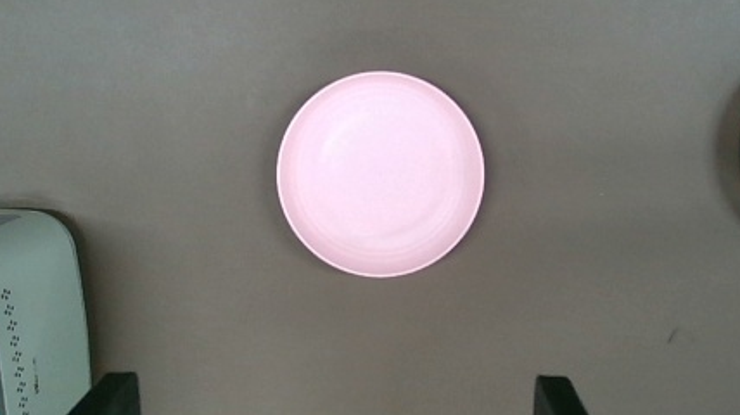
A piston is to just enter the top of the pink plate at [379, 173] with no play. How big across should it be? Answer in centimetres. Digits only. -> 18.5
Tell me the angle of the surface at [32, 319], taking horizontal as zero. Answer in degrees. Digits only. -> 89
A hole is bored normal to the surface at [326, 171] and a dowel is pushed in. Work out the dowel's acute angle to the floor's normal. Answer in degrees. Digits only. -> 4
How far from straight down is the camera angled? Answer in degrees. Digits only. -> 11
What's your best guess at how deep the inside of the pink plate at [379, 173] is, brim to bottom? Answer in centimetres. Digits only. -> 1.3
